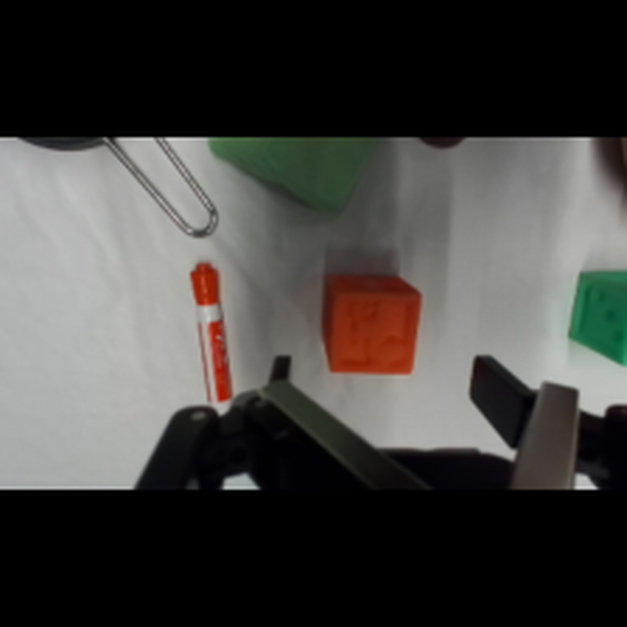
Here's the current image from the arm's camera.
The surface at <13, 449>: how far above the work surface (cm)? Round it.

0 centimetres

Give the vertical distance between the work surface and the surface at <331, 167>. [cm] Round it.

2 centimetres

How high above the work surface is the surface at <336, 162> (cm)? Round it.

2 centimetres

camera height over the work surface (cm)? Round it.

25 centimetres

